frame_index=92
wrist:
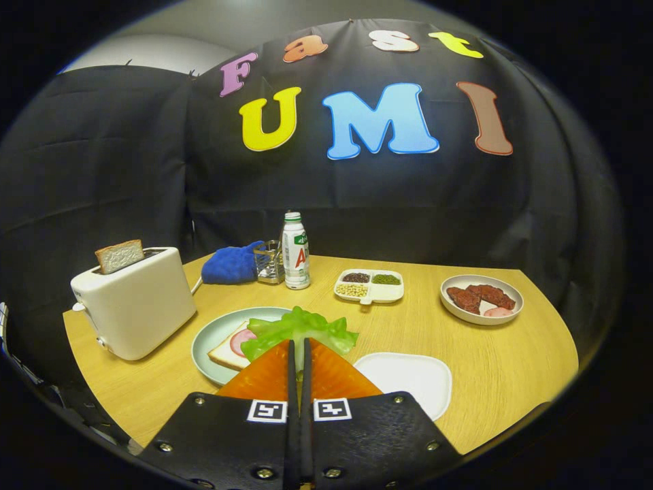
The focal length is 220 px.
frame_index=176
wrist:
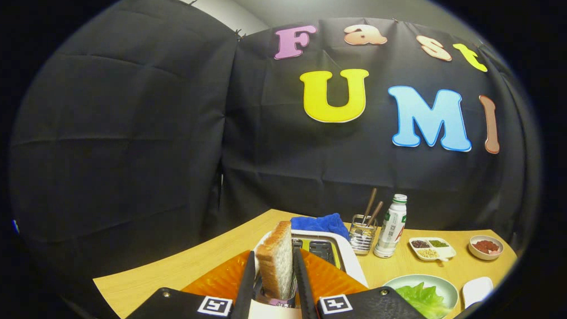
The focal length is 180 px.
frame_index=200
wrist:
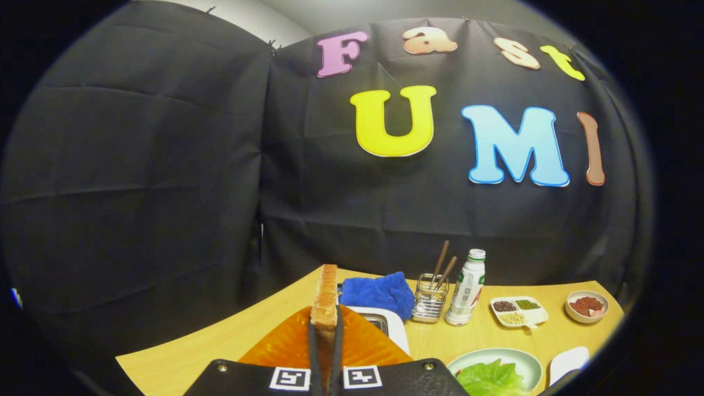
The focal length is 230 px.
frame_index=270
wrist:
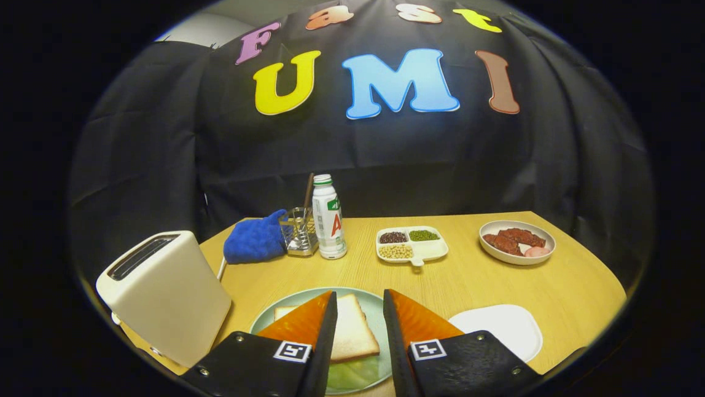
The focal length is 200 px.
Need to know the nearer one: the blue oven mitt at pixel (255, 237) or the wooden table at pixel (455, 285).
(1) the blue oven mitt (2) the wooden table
(2) the wooden table
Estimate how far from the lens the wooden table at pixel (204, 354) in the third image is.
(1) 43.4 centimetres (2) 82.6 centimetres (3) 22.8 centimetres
(3) 22.8 centimetres
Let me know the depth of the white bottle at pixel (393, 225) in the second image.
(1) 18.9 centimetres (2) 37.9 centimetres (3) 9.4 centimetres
(2) 37.9 centimetres
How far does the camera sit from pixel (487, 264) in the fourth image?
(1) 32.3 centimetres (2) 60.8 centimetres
(1) 32.3 centimetres
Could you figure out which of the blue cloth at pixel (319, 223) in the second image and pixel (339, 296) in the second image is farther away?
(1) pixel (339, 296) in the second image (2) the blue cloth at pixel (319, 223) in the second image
(2) the blue cloth at pixel (319, 223) in the second image
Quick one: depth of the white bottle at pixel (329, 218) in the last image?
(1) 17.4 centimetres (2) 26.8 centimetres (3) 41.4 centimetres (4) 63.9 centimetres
(3) 41.4 centimetres
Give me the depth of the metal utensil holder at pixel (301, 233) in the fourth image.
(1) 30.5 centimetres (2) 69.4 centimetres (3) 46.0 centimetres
(3) 46.0 centimetres
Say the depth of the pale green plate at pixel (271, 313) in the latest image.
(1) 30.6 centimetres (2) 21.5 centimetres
(2) 21.5 centimetres
